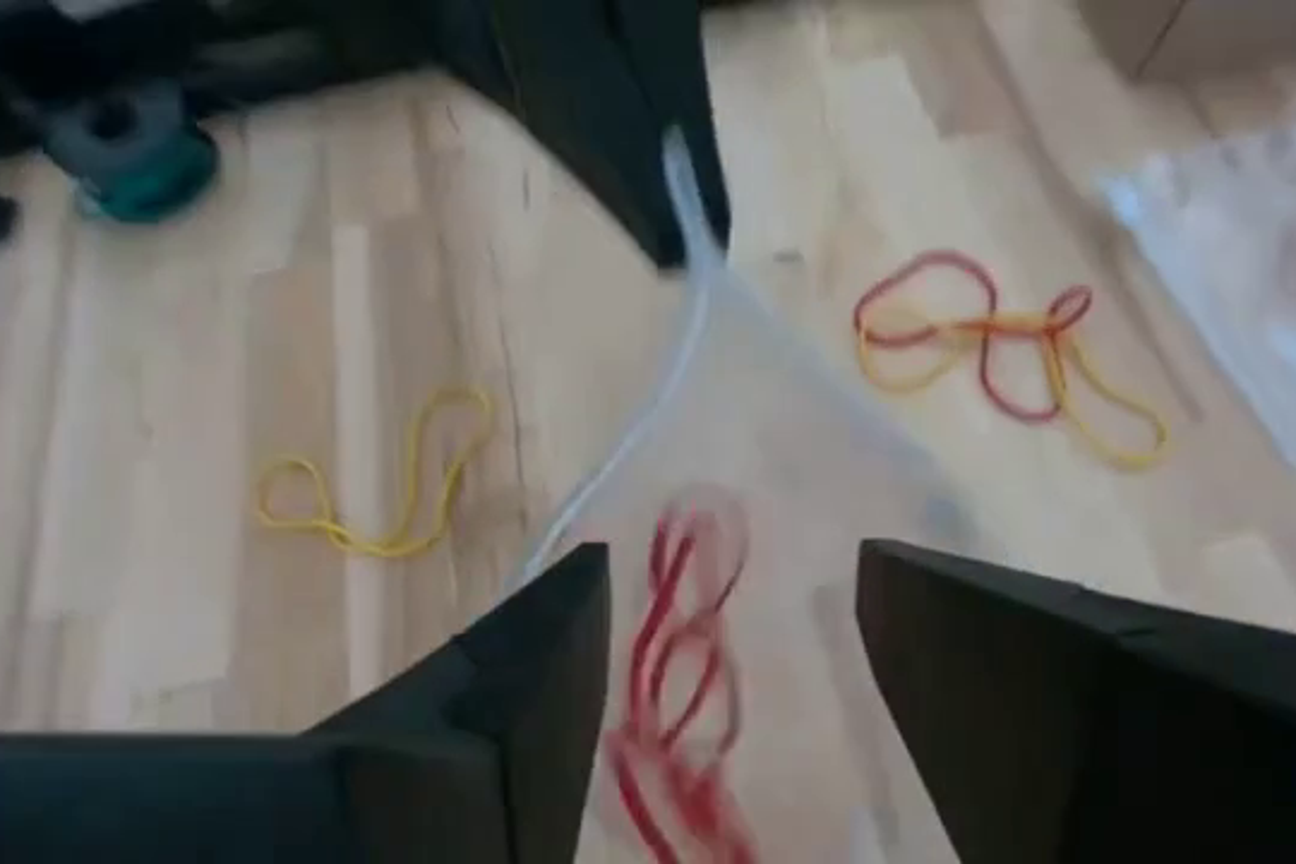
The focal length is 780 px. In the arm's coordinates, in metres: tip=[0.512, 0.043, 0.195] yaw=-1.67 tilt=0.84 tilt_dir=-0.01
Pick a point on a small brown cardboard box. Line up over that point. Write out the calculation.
Small brown cardboard box: pixel (1167, 37)
Going straight down, the gripper lands at: (745, 730)
Gap right in the picture ~ 0.217 m
Gap up in the picture ~ 0.309 m
Picture right, in the arm's axes = (cos(yaw), sin(yaw)) = (cos(-1.67), sin(-1.67)) = (-0.099, -0.995)
Picture up, in the arm's axes = (-sin(yaw), cos(yaw)) = (0.995, -0.099)
Move = gap right * picture right + gap up * picture up = 0.217 * (-0.099, -0.995) + 0.309 * (0.995, -0.099) = (0.286, -0.247) m
Target = tip + move = (0.512, 0.043) + (0.286, -0.247) = (0.798, -0.204) m
Distance to move = sqrt(0.286**2 + (-0.247)**2) = 0.378 m
Already lined up (within 0.02 m)? 0.378 >= 0.02, so no
